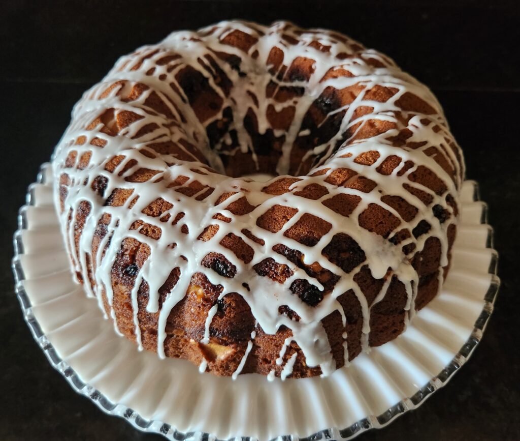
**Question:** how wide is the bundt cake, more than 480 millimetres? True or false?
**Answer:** False

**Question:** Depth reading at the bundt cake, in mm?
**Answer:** About 437 millimetres

